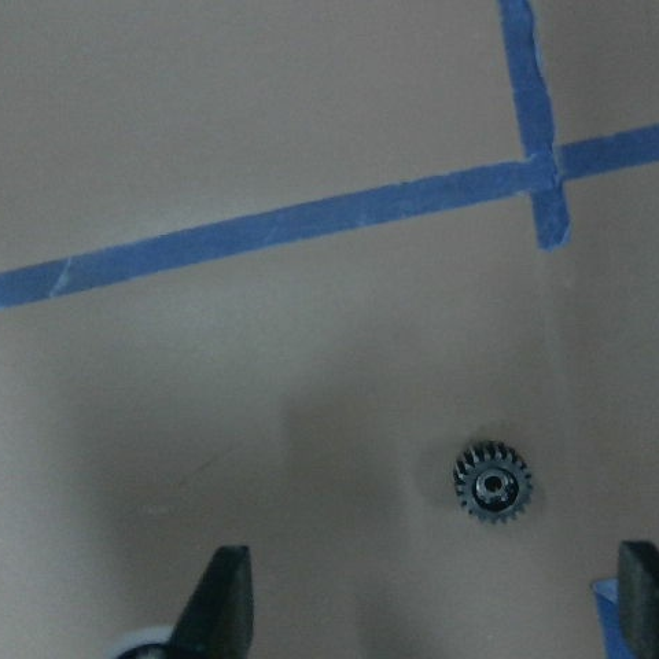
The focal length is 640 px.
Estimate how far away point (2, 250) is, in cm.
18.2
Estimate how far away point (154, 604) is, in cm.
19.7
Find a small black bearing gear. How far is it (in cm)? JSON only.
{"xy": [492, 477], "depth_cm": 18.7}
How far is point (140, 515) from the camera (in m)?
0.192
